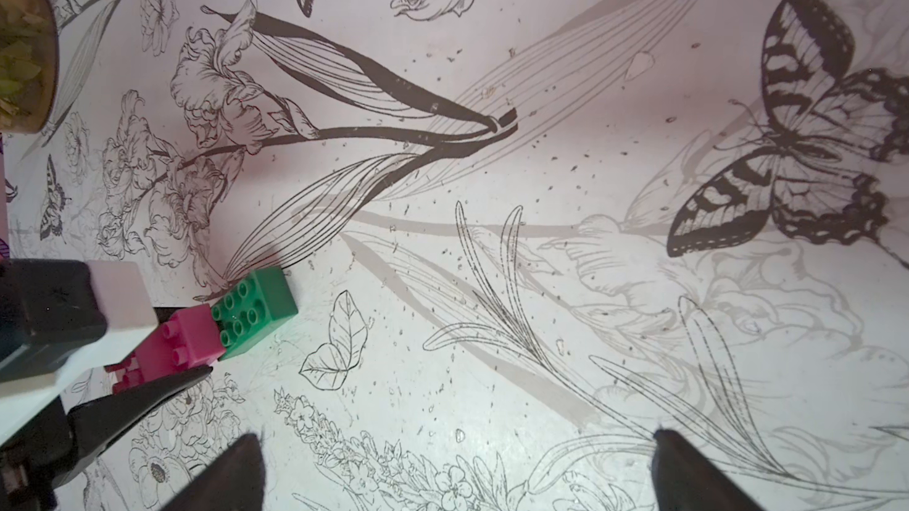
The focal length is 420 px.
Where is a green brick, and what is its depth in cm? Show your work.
Position in the image: (254, 309)
Edge pixels: (220, 333), (286, 284)
Span in the image = √((286 − 220)² + (333 − 284)²) = 82 px
Real span ≈ 5.1 cm
Distance = focal length × real span / span in the image = 420 × 5.1 / 82 = 26.1 cm
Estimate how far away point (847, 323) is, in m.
0.132
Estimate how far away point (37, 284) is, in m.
0.140
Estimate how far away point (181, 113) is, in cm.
31.0
